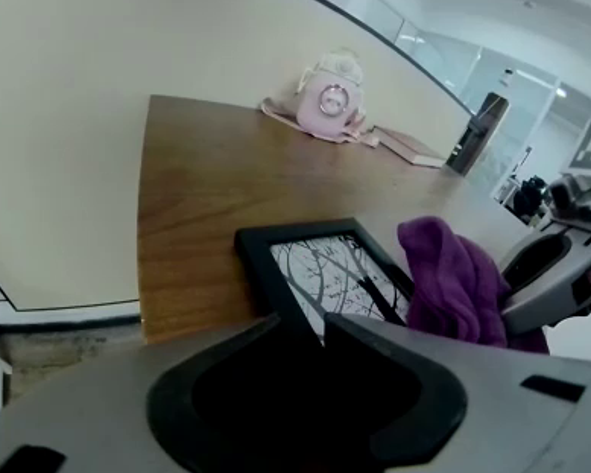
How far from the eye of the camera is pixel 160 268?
124 mm

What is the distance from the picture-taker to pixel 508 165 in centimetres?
234.4

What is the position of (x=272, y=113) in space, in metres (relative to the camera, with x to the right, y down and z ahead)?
(-0.049, -0.258, 0.435)

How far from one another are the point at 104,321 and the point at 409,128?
127.6 centimetres

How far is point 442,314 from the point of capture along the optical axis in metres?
0.128

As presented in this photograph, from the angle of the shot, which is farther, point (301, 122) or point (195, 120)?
point (301, 122)

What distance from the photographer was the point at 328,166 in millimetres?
324

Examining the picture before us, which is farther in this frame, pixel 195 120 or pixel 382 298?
pixel 195 120

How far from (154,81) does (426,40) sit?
15.471ft

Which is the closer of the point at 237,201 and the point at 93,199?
the point at 237,201

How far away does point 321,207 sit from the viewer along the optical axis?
23.1 cm

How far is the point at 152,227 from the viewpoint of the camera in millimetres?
143

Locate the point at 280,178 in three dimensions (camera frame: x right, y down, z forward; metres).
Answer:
(-0.017, -0.065, 0.250)

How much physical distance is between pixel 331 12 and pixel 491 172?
128.59 inches

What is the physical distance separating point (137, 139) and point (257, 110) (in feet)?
0.828

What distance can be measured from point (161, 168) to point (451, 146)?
1.257 m

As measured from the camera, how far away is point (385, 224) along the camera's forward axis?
0.819 feet

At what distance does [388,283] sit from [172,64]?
1.507ft

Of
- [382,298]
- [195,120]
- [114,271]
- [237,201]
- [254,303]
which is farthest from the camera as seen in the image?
[114,271]

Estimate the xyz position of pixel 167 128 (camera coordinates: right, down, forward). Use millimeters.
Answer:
(-166, -136, 252)

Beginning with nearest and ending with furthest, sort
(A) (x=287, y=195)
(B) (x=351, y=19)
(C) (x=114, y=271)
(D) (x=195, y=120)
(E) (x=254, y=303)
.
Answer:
(E) (x=254, y=303), (A) (x=287, y=195), (D) (x=195, y=120), (B) (x=351, y=19), (C) (x=114, y=271)

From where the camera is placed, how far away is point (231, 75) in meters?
0.365

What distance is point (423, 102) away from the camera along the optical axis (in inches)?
25.76
